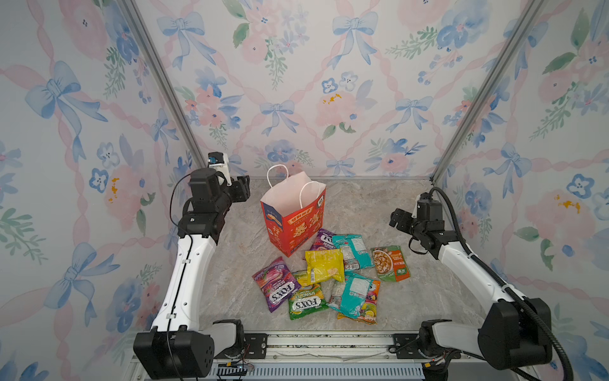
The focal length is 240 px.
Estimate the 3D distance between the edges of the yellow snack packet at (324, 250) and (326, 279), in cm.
10.8
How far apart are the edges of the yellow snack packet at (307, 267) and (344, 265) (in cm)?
14.1
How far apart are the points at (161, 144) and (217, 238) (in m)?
0.579
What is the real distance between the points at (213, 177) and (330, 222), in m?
0.631
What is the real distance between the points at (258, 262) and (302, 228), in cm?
23.9
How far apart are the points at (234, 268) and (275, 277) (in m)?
0.183
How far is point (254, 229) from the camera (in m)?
1.040
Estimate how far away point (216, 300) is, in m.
0.849
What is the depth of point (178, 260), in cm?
45.8
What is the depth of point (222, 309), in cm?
82.9
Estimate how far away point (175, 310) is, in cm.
40.5
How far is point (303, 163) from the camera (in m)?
1.204
